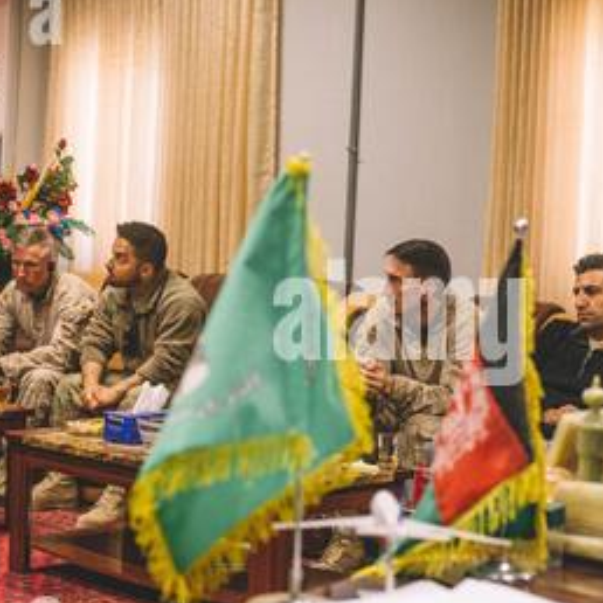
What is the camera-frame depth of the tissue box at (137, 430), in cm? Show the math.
Edge pixels: (103, 422), (163, 423)
Physical span parallel to the image plane ≈ 17.8 cm
Span in pixels = √((163 - 103)² + (423 - 422)²) = 60 px
Focal length ≈ 1260 px
Distance from the camera = focal length · physical span / span in pixels = 1260 · 17.8 / 60 = 373.8 cm
